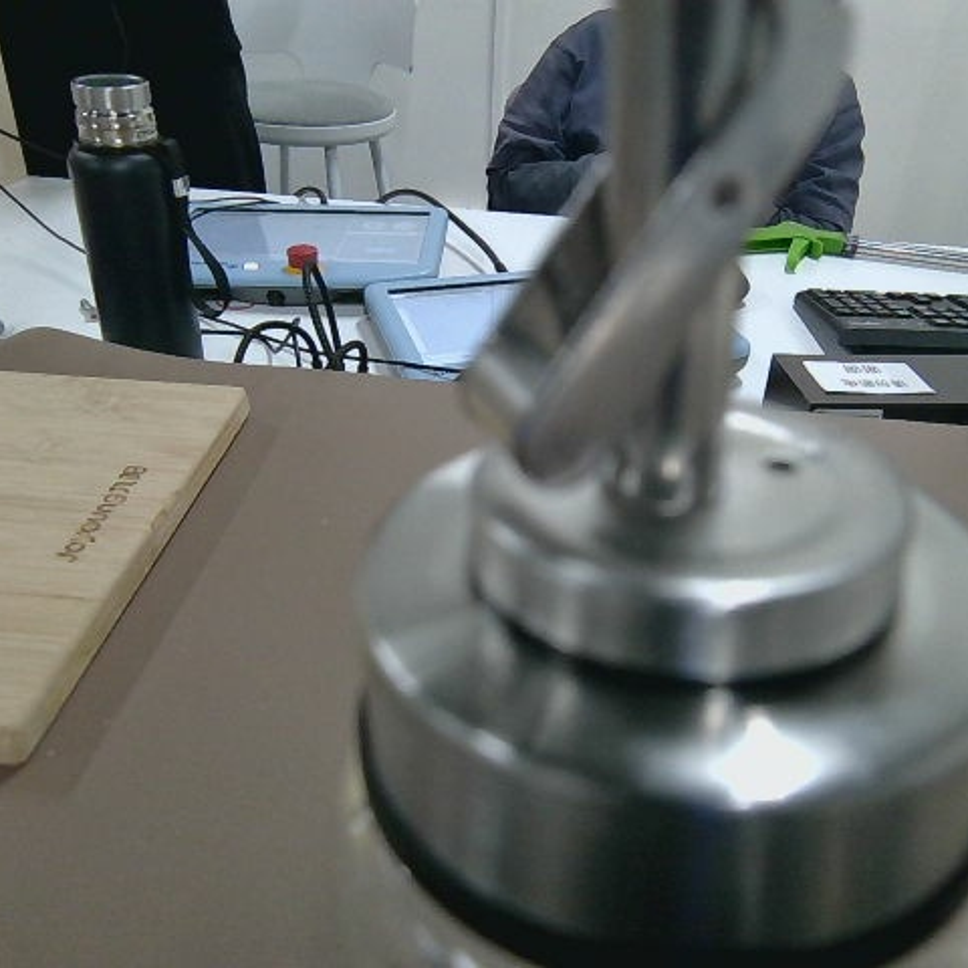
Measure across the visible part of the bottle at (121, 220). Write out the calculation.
Real span: about 7.4 cm
Opposite edges: (80, 229), (187, 208)
Span in pixels = sqrt((187 - 80)^2 + (229 - 208)^2) = 109 px
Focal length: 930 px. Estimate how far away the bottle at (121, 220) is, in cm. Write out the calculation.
Depth = focal length * real span / span in pixels = 930 * 7.4 / 109 = 63.1 cm
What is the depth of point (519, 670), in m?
0.145
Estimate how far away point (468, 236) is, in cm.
103.0
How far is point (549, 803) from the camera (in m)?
0.135
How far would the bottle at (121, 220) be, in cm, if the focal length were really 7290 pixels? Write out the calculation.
Depth = focal length * real span / span in pixels = 7290 * 7.4 / 109 = 494.9 cm
